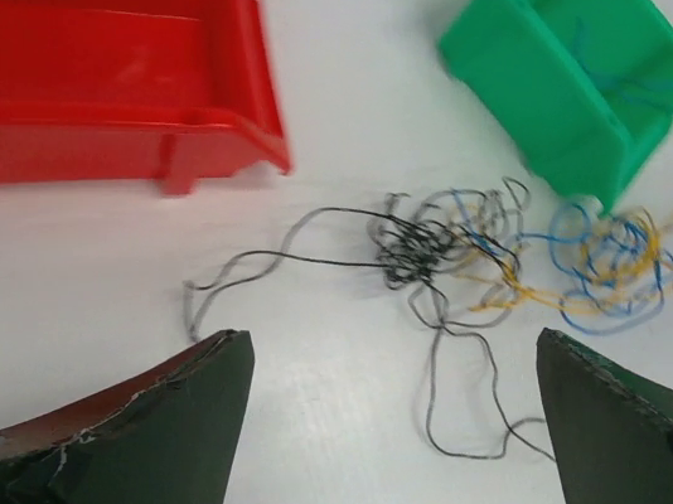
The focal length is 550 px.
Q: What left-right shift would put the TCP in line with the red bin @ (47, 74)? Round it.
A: Should be 18 cm to the left.
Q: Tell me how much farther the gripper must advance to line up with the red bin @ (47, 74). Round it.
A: Around 17 cm forward.
